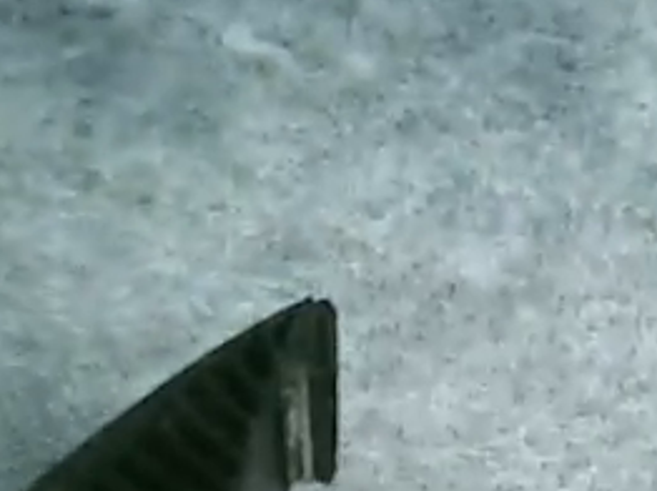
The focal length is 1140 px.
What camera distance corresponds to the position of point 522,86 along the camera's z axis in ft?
0.466

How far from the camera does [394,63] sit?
142 millimetres

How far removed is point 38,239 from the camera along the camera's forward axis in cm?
15.6

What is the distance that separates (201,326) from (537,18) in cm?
6.2

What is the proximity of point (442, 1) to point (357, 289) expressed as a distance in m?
0.041

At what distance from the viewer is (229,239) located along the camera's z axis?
0.505 ft

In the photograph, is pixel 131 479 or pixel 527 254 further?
pixel 527 254

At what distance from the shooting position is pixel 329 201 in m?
0.151

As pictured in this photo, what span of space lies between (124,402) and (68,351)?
0.035ft

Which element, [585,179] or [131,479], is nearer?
[131,479]

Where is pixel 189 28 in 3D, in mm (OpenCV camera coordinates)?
(-17, -27, 142)

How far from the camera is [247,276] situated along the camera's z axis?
0.512 ft

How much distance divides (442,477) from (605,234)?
44 millimetres

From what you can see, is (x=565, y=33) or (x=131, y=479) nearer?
(x=131, y=479)

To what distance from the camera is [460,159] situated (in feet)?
0.482

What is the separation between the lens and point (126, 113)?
0.483 feet

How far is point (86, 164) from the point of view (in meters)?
0.151

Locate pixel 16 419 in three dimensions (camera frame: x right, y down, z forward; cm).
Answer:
(-4.3, 2.4, 16.8)

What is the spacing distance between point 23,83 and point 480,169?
5.9 cm

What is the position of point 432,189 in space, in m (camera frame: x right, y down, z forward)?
(0.014, -0.007, 0.149)
